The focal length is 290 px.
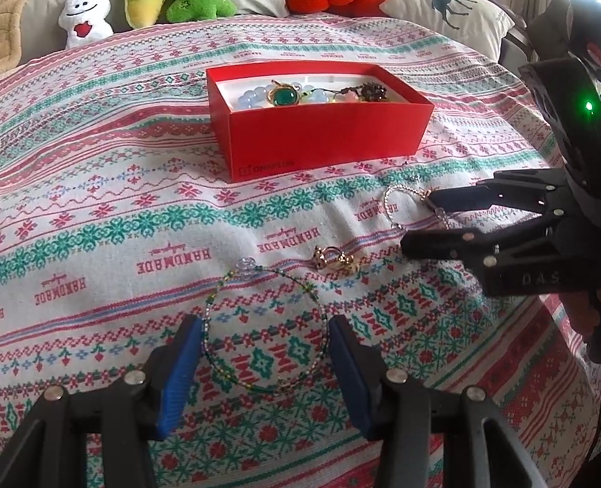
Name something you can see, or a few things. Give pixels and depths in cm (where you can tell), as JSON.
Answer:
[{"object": "green beaded bracelet", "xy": [266, 329]}, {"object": "patterned bedspread", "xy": [88, 217], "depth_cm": 13.6}]

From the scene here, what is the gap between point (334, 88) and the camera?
0.232 metres

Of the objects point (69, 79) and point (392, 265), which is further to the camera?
point (69, 79)

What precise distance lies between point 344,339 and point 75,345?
12.7 centimetres

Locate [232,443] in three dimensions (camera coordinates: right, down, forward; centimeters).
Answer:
(-2.4, 7.8, 9.0)

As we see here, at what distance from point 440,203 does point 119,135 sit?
10.56 inches

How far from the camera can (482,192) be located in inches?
7.11

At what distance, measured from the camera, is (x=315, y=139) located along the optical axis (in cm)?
19.4

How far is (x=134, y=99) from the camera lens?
8.73 inches

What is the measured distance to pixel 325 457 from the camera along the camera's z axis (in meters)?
0.089

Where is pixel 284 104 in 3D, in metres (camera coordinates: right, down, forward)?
(-0.009, -0.103, 0.194)

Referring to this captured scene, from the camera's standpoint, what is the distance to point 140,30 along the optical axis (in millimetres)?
329

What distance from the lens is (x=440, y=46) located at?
0.425 meters

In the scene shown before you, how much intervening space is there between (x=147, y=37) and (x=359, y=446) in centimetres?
53.1

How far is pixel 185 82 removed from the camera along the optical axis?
259mm

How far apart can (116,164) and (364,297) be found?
0.187m

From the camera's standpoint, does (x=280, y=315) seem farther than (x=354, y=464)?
Yes

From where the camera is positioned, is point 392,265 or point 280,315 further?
point 392,265
